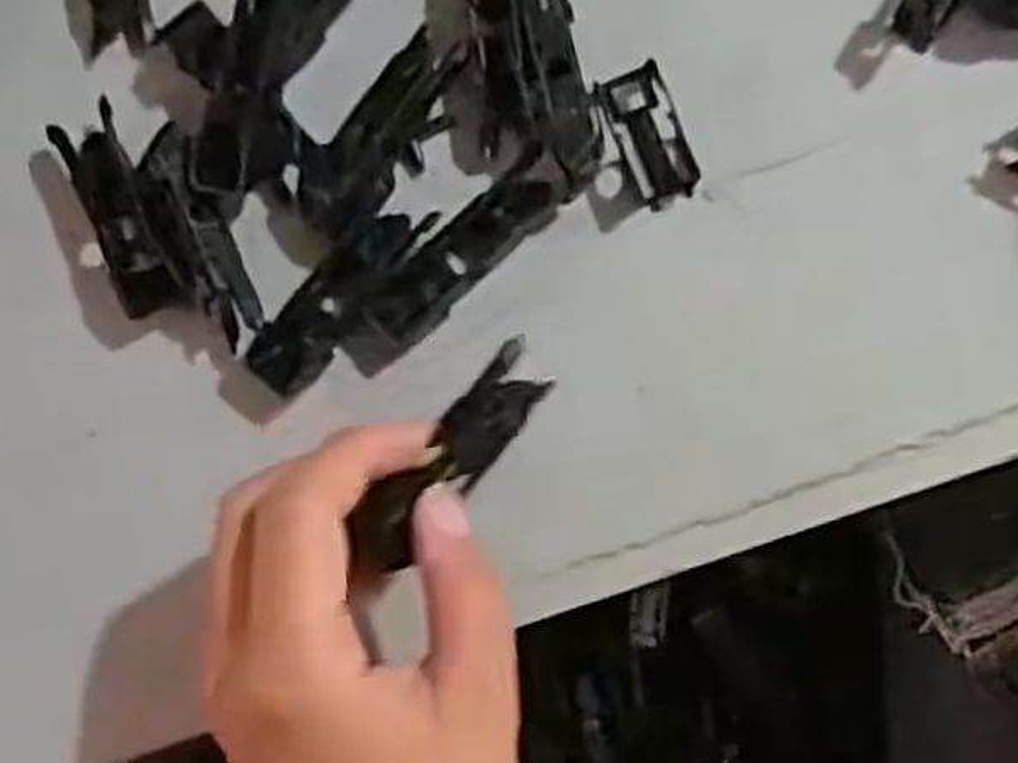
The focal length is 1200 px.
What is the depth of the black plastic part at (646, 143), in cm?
33.6
